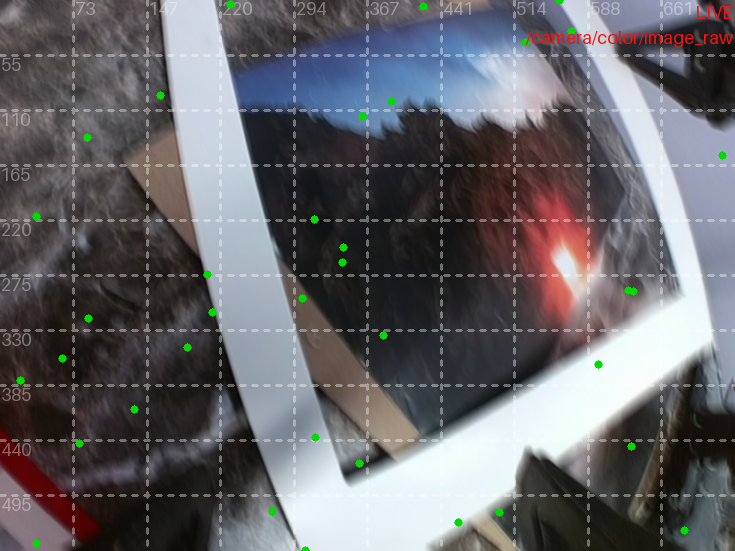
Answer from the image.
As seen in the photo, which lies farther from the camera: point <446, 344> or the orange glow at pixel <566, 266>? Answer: orange glow at pixel <566, 266>
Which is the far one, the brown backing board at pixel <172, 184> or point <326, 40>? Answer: point <326, 40>
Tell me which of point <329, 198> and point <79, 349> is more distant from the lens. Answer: point <329, 198>
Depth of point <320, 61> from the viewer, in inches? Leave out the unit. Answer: 6.4
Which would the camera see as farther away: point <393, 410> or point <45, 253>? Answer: point <393, 410>
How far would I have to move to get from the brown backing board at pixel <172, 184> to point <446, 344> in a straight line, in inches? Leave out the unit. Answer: 5.0
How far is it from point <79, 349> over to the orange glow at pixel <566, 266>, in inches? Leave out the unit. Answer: 10.0
